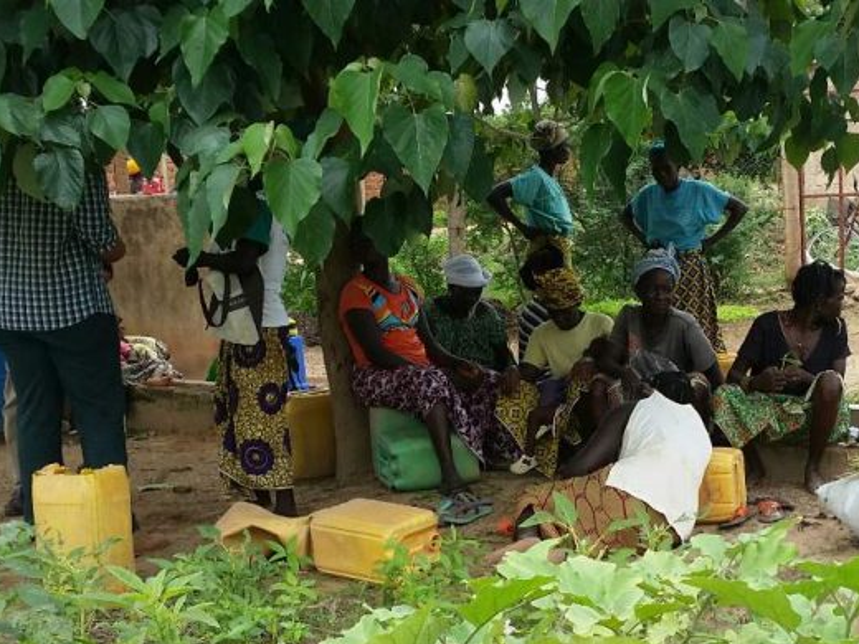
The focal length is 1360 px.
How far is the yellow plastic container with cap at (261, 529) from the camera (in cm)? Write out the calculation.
Edges: (214, 525), (308, 535)
Actual size ≈ 31.1 cm
Apparent size = sqrt((308 - 214)^2 + (535 - 525)^2) = 95 px
Distance from the camera = focal length * actual size / apparent size = 1360 * 31.1 / 95 = 445.2 cm
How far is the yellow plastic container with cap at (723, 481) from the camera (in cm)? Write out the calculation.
Edges: (723, 446), (723, 524)
Actual size ≈ 28.1 cm
Apparent size = 524 - 446 = 78 px
Distance from the camera = focal length * actual size / apparent size = 1360 * 28.1 / 78 = 489.9 cm
